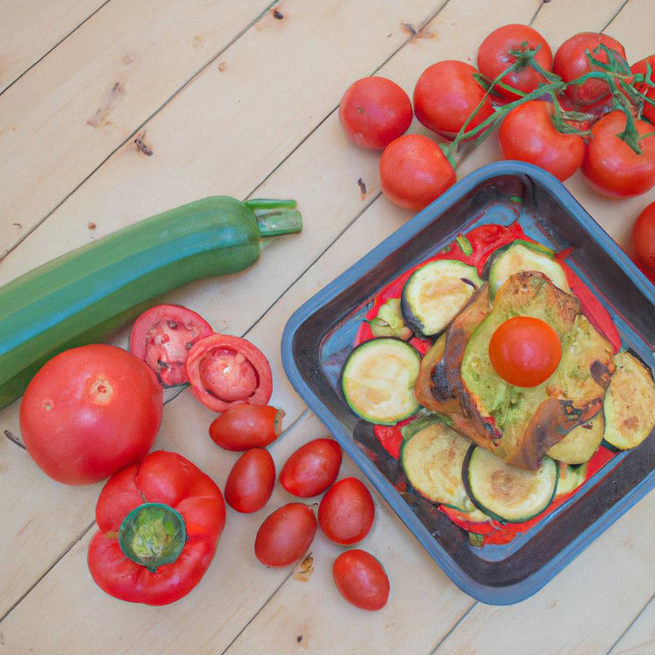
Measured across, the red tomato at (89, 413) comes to 78 mm.
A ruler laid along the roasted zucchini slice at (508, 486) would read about 51 mm.
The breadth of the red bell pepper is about 81 mm.
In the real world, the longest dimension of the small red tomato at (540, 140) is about 51 mm.
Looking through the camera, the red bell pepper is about 498 mm away.
